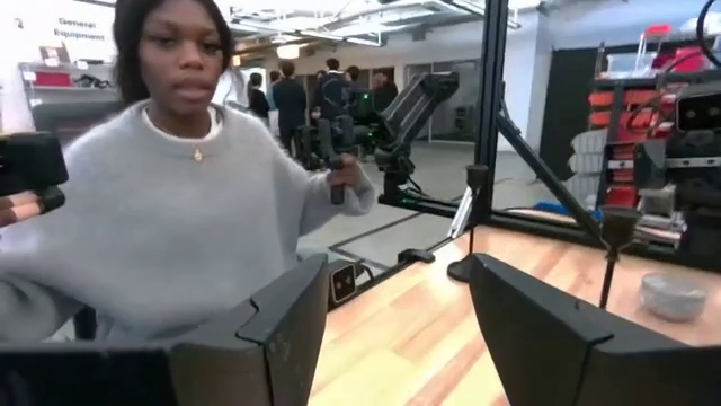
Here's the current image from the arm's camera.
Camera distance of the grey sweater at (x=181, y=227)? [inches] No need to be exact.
~19 inches

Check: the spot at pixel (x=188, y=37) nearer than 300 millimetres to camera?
no

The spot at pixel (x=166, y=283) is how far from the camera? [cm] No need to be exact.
~48 centimetres

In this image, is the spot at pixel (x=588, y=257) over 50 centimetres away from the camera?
yes

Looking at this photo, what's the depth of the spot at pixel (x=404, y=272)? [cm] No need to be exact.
~58 centimetres

